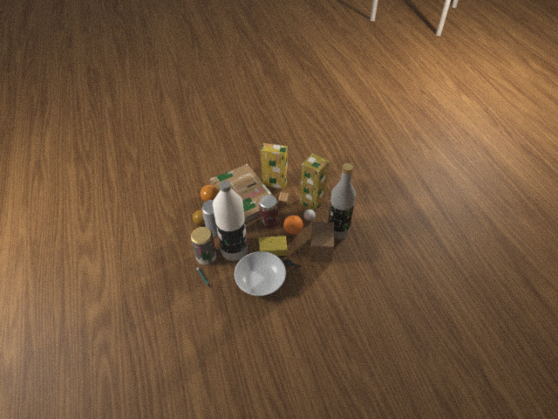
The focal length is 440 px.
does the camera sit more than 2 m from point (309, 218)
no
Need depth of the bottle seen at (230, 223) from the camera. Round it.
The distance between the lens and the bottle seen at (230, 223) is 1.3 m.
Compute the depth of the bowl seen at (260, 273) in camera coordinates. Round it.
The bowl seen at (260, 273) has a depth from the camera of 1.4 m.
